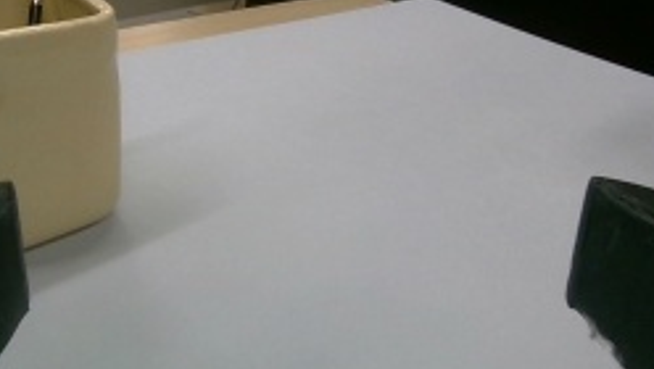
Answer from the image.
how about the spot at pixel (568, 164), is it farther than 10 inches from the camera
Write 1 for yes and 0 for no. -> 1
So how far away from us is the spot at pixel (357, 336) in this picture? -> roughly 10.1 inches
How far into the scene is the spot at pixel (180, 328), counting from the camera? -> roughly 9.4 inches
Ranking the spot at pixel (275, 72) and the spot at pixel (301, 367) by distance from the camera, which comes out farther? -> the spot at pixel (275, 72)
